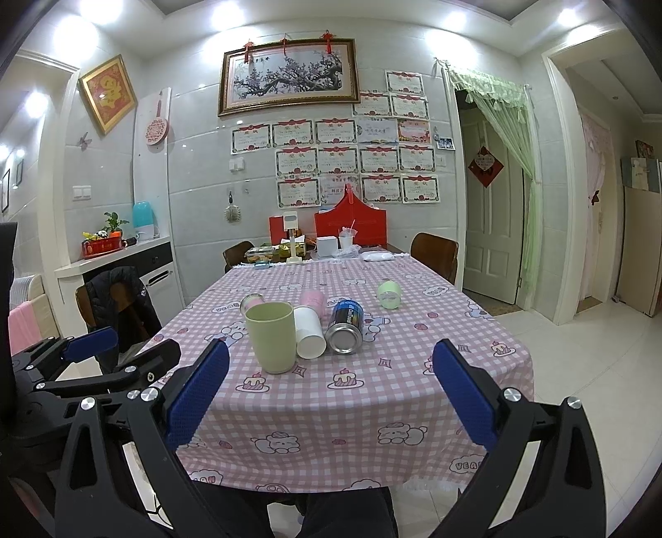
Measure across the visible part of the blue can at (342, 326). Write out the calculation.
Physical span ≈ 6.0 cm
Opposite edges: (328, 326), (362, 327)
Span in the image = √((362 - 328)² + (327 - 326)²) = 34 px
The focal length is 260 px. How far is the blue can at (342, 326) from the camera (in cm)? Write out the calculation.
Depth = focal length · physical span / span in the image = 260 · 6.0 / 34 = 45.9 cm
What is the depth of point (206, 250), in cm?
167.8
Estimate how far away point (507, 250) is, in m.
2.081
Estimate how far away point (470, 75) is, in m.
1.369
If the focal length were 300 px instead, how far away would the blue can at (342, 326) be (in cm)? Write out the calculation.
Depth = focal length · physical span / span in the image = 300 · 6.0 / 34 = 52.9 cm
